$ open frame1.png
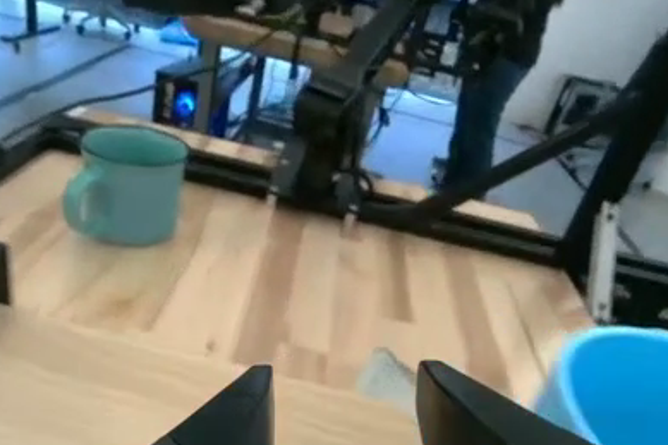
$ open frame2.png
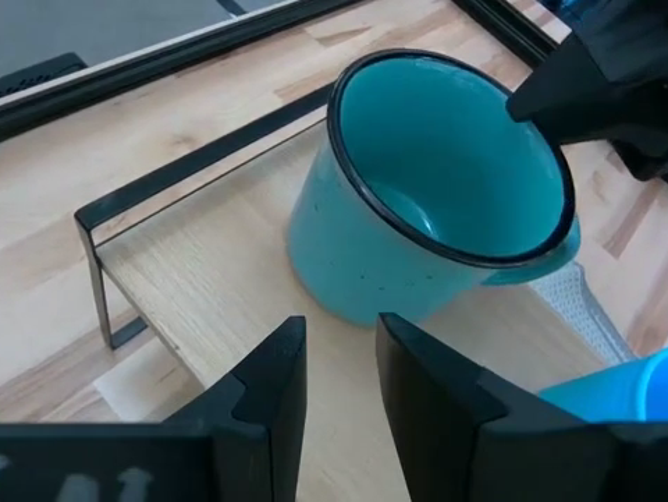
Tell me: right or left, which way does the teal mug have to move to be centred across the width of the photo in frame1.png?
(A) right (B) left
(A) right

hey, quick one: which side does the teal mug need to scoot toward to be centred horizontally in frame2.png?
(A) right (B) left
(B) left

